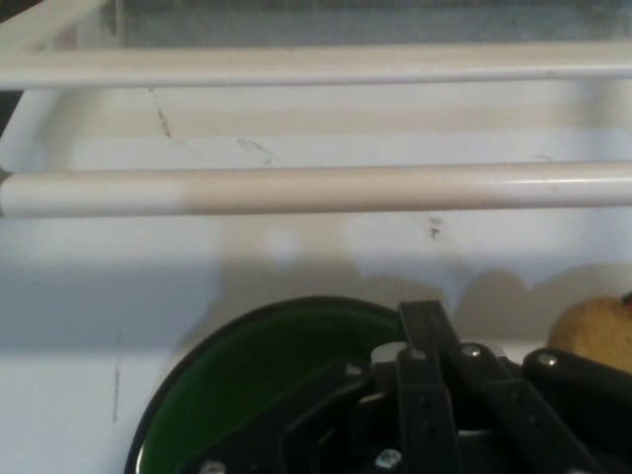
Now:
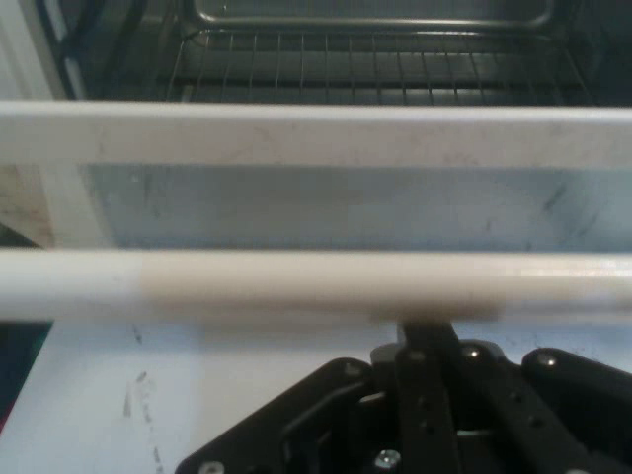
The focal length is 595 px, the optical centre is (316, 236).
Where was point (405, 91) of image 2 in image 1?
out of view
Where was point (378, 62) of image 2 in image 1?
out of view
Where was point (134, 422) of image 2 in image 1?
[137, 89]
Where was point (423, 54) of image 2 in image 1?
out of view
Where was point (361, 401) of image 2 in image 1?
moved
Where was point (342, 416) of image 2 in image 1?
moved
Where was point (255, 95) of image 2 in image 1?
out of view
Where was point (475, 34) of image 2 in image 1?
out of view
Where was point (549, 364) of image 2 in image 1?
on the gripper
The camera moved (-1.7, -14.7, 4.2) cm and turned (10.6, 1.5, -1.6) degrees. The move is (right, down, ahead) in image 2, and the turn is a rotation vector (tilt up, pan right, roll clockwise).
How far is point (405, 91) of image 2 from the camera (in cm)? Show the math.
Same point in image 1: out of view, so can't triangulate
Depth ~ 60.0 cm
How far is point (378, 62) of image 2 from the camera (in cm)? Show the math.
Same point in image 1: out of view, so can't triangulate
Depth ~ 63.4 cm
